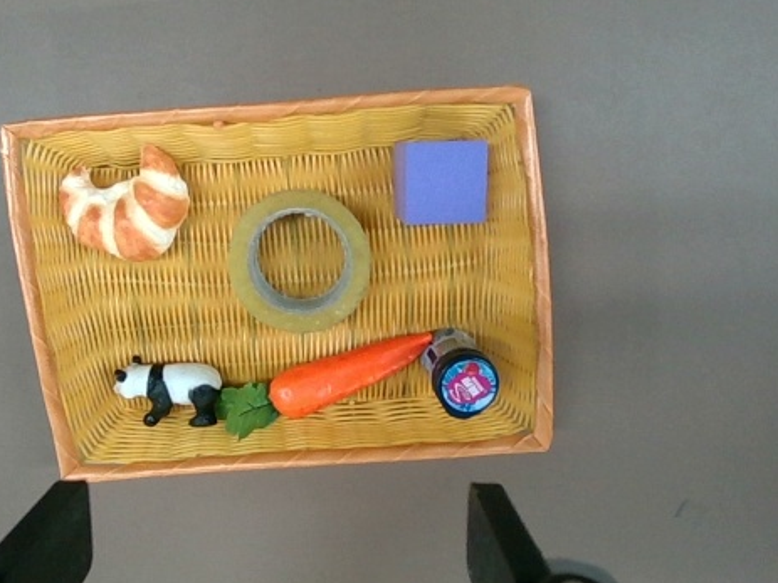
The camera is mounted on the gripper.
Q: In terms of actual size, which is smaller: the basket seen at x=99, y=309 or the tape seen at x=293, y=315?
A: the tape
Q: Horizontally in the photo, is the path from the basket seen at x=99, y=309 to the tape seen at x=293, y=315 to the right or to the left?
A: right
